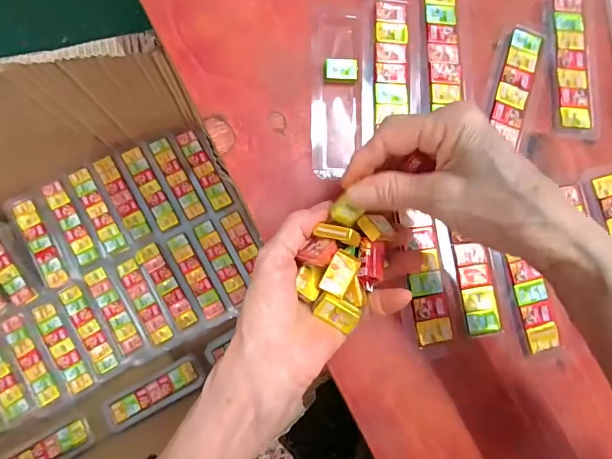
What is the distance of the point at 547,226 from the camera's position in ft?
0.606

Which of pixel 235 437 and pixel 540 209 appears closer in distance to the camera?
pixel 540 209

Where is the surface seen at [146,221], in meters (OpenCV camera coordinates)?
(-0.218, -0.010, 0.559)

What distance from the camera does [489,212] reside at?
0.635 feet

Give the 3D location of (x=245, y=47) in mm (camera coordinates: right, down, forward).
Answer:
(-47, -141, 317)

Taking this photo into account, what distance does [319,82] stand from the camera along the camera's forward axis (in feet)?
1.040

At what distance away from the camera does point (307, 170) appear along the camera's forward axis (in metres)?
0.308

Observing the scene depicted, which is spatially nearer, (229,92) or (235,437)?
(235,437)

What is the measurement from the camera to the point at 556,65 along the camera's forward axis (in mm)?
339

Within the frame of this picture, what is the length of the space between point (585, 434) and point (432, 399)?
0.129 meters

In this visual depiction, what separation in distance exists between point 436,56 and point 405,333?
21.9 centimetres

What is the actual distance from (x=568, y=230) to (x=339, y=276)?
0.386 ft

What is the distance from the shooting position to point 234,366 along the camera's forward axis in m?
0.223

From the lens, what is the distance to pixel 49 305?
0.539m

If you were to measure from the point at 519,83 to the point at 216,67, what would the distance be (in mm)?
244

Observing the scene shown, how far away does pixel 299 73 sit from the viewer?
319mm

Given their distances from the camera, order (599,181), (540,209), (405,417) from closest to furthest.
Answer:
1. (540,209)
2. (405,417)
3. (599,181)

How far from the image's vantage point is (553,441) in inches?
12.25

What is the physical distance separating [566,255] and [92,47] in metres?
0.388

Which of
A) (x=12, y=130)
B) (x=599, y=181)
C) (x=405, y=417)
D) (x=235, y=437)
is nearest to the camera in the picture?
(x=235, y=437)

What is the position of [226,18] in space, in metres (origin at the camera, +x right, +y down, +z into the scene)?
(-0.062, -0.164, 0.318)

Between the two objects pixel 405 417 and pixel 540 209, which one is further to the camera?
pixel 405 417

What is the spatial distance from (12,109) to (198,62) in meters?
0.259
